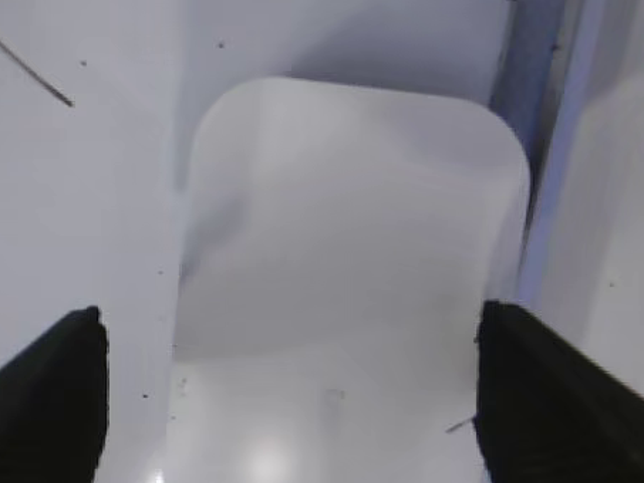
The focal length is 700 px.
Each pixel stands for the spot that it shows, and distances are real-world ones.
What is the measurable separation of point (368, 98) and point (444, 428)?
6.2cm

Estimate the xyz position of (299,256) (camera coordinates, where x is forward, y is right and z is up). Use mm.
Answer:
(125, -4, -3)

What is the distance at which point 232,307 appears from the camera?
128 millimetres

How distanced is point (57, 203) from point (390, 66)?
0.08 m

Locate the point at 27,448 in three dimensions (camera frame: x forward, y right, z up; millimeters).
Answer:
(88, -37, -26)

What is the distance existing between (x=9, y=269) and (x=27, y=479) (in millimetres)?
85

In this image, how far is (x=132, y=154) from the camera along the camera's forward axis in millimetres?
152

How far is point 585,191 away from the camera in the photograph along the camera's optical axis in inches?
6.24

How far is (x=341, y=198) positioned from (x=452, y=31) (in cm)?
4.7

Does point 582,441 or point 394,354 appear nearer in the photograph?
point 582,441

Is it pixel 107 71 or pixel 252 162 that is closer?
pixel 252 162

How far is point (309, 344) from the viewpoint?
0.423ft

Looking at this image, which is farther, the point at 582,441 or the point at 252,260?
the point at 252,260

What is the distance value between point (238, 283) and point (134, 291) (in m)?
0.04

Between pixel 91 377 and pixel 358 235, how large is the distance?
5.0 centimetres

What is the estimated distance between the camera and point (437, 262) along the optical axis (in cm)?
12.5

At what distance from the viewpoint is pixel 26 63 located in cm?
14.7

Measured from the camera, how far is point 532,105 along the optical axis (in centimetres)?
14.6

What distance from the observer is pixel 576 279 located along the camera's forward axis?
6.49 inches

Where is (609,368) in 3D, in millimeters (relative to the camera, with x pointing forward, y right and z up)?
(172, 68, -30)

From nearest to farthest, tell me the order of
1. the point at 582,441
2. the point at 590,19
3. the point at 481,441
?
the point at 582,441 < the point at 481,441 < the point at 590,19

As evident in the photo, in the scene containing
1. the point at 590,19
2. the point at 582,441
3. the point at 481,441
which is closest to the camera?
the point at 582,441

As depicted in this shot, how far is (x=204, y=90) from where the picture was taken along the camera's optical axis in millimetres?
148
